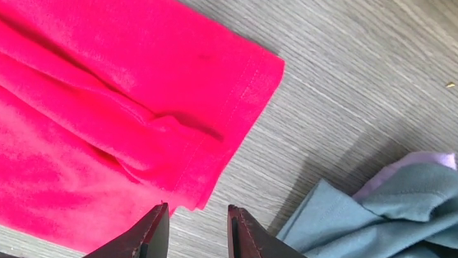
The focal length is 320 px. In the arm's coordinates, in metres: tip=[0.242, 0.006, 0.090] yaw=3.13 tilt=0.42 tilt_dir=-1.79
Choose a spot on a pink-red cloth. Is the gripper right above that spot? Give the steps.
Pink-red cloth: at (99, 102)
Going straight down, the gripper lands at: (194, 167)
Error right in the picture ~ -0.052 m
Error up in the picture ~ 0.037 m
Picture right, in the arm's axes = (cos(yaw), sin(yaw)) = (cos(3.13), sin(3.13)) = (-1.000, 0.012)
Picture up, in the arm's axes = (-sin(yaw), cos(yaw)) = (-0.012, -1.000)
Move = error right * picture right + error up * picture up = -0.052 * (-1.000, 0.012) + 0.037 * (-0.012, -1.000) = (0.052, -0.038) m
New position = tip + move = (0.242, 0.006) + (0.052, -0.038) = (0.294, -0.032) m
Distance to move = sqrt(0.052**2 + (-0.038)**2) = 0.064 m
Lined up (within 0.02 m)? 0.064 >= 0.02, so no
